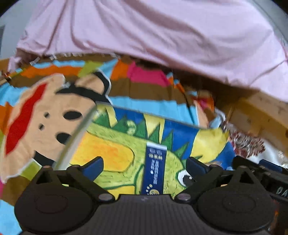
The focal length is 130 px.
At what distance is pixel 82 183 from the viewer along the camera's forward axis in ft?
0.227

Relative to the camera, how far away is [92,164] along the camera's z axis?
4.40 inches

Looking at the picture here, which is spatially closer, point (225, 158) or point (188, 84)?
point (225, 158)

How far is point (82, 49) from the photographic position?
0.413 meters

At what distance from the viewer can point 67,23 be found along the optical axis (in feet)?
1.400

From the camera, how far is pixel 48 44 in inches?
16.96

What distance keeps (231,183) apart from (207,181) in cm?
1.6

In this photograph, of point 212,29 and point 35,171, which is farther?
point 212,29

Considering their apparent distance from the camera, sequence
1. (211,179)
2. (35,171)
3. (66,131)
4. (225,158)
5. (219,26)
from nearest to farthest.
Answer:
(211,179) → (35,171) → (66,131) → (225,158) → (219,26)

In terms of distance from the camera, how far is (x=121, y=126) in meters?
0.306

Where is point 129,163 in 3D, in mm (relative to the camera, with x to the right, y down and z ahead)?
(-29, 70, 243)

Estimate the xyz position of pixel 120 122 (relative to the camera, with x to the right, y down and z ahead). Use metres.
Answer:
(-0.057, -0.007, 0.312)

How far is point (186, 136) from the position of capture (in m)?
0.326

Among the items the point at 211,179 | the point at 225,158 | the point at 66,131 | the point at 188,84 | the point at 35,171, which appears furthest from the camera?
the point at 188,84

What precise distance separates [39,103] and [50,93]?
3.9cm

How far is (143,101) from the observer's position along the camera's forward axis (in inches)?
13.78

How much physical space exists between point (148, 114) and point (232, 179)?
0.882 feet

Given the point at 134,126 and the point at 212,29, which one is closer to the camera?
the point at 134,126

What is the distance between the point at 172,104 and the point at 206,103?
0.200 meters

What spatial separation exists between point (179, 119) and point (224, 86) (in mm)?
404

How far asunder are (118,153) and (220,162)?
9.17 inches

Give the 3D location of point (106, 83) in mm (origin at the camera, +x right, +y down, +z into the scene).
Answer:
(-109, -119, 353)

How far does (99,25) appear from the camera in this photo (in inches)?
16.66
